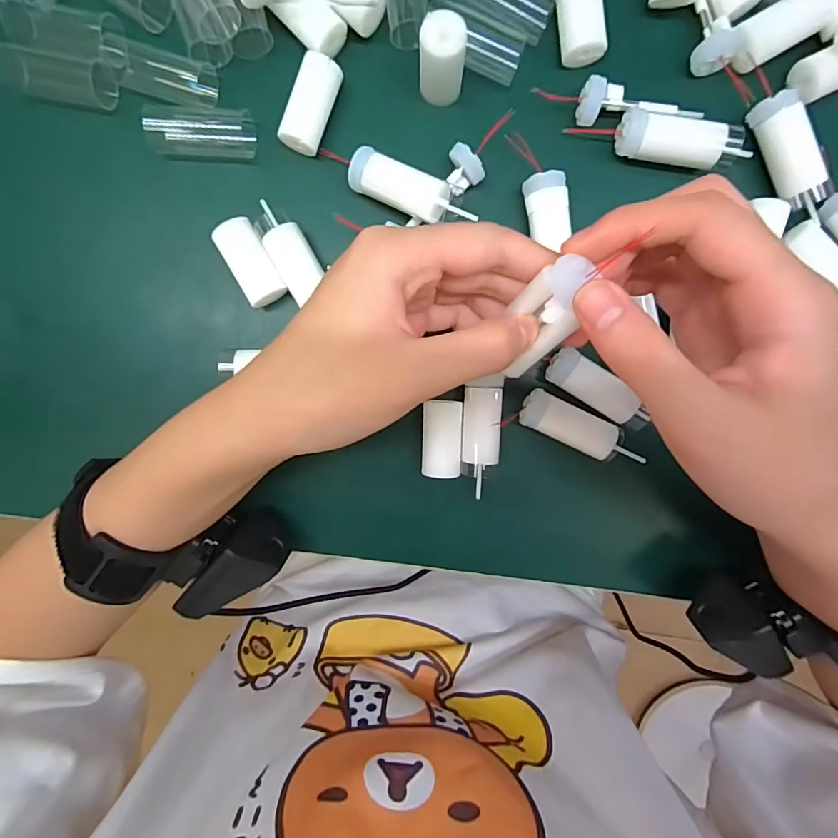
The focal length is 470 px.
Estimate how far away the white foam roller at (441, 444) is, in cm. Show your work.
Endpoints: (442, 400), (440, 479)
Real size ≈ 4.4 cm
Size in pixels = √((442 − 440)² + (479 − 400)²) = 79 px
Distance = focal length × real size ÷ size in pixels = 470 × 4.4 ÷ 79 = 26.2 cm
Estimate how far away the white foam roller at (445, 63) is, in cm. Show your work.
Endpoints: (442, 9), (442, 106)
Real size ≈ 4.7 cm
Size in pixels = 106 − 9 = 97 px
Distance = focal length × real size ÷ size in pixels = 470 × 4.7 ÷ 97 = 22.8 cm
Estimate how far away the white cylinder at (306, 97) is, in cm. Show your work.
Endpoints: (327, 56), (294, 150)
Real size ≈ 5.0 cm
Size in pixels = √((327 − 294)² + (150 − 56)²) = 100 px
Distance = focal length × real size ÷ size in pixels = 470 × 5.0 ÷ 100 = 23.5 cm
